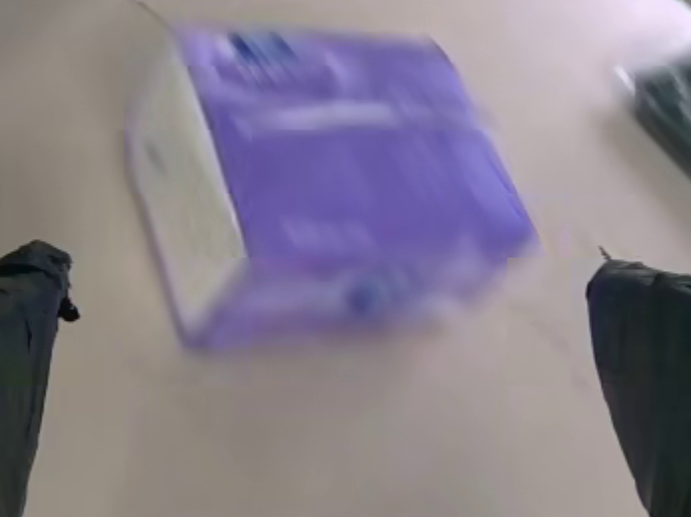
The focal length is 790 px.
### Give your best guess for how wide the tissue box is.
I'd say 118 millimeters.

